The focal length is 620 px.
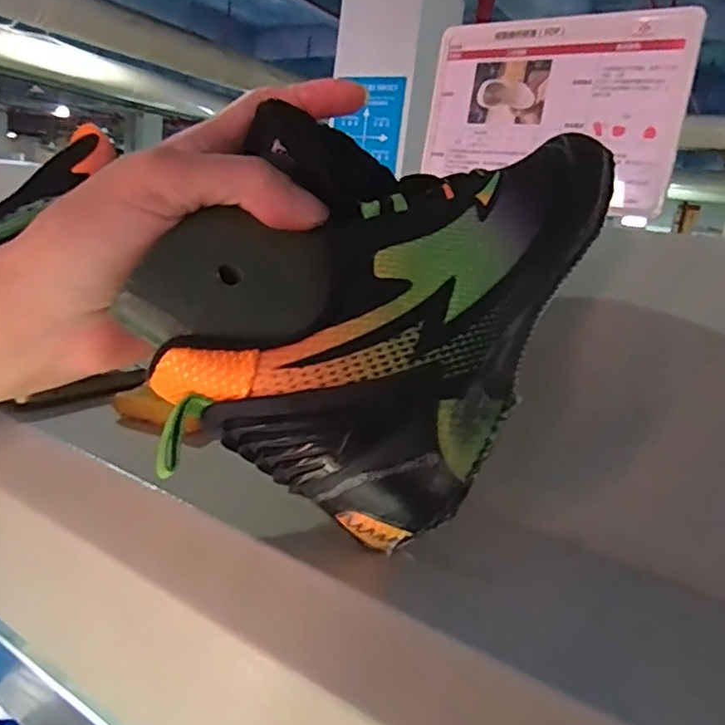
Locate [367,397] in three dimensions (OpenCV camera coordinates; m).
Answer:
(0.001, 0.010, 0.185)

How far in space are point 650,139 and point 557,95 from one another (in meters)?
0.116

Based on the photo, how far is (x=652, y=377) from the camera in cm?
29.1

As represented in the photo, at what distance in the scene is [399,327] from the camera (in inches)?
7.75

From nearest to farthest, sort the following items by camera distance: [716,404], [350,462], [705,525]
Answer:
[350,462] → [705,525] → [716,404]

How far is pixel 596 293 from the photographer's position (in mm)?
344

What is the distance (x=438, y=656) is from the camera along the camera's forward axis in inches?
6.94

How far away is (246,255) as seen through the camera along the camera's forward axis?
0.676 feet

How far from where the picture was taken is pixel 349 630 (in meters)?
0.186

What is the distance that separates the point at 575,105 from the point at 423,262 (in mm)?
576

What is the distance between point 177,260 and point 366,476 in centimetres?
9.0

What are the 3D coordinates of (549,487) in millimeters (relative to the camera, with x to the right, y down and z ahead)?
(76, 51, 256)

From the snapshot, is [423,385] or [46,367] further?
[46,367]

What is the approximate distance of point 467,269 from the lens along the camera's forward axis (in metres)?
0.221

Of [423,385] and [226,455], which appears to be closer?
[423,385]

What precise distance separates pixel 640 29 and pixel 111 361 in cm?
67.7

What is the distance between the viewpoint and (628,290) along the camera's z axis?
34.2 centimetres

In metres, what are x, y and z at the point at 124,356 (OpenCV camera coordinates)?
(-0.086, -0.002, 0.221)

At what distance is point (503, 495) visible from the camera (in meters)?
0.249

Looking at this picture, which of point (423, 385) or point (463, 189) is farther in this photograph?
point (463, 189)

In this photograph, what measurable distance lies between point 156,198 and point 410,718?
0.552 feet

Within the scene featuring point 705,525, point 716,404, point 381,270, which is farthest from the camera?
point 716,404

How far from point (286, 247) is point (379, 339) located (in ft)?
0.166
